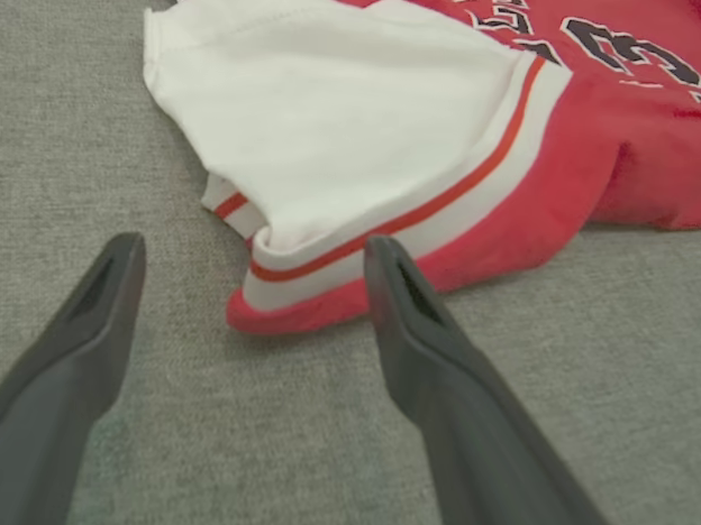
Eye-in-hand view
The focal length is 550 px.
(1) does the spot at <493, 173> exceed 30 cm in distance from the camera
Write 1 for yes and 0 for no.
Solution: 0
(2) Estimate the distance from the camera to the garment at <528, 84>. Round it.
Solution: 17 cm
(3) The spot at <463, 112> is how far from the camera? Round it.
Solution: 17 cm
